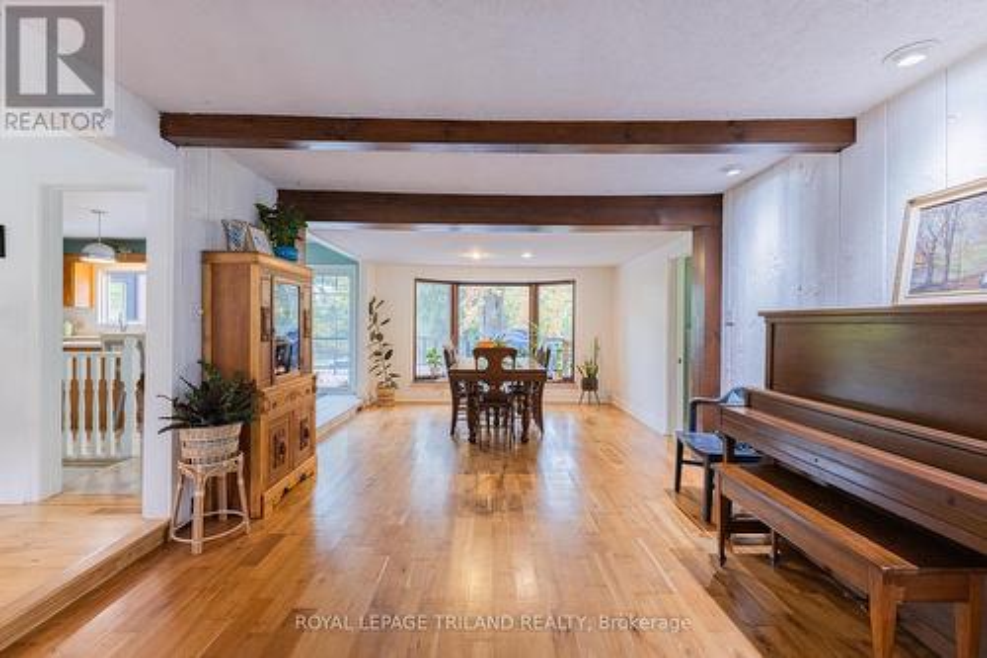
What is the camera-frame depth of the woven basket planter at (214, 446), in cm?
268.4
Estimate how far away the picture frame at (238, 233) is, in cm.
318.6
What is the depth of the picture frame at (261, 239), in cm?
335.0
